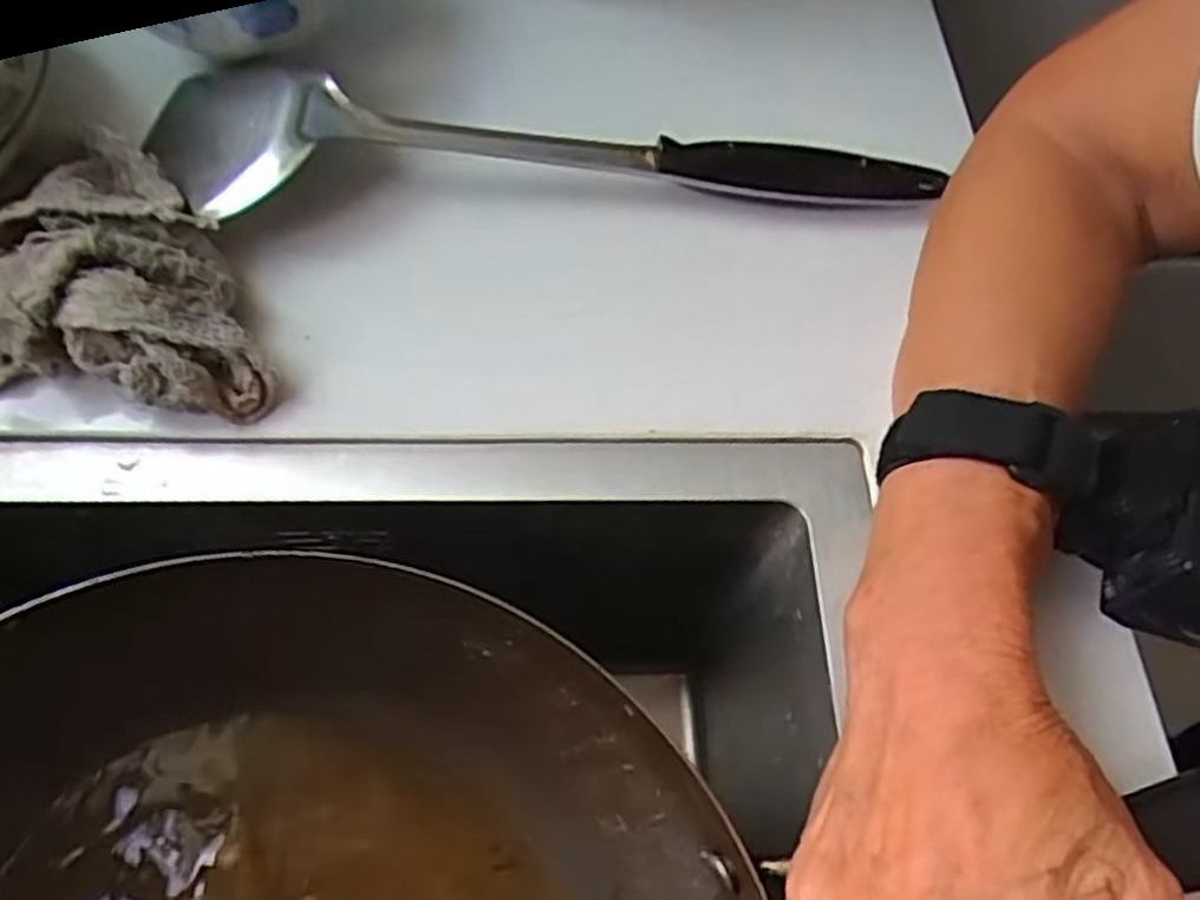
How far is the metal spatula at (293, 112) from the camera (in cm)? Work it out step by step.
Opposite edges: (180, 188), (947, 173)
Physical size ≈ 32.3 cm
Size in pixels = √((947 − 180)² + (188 − 173)²) = 767 px
Focal length ≈ 830 px
Depth = focal length × physical size / size in pixels = 830 × 32.3 / 767 = 35.0 cm
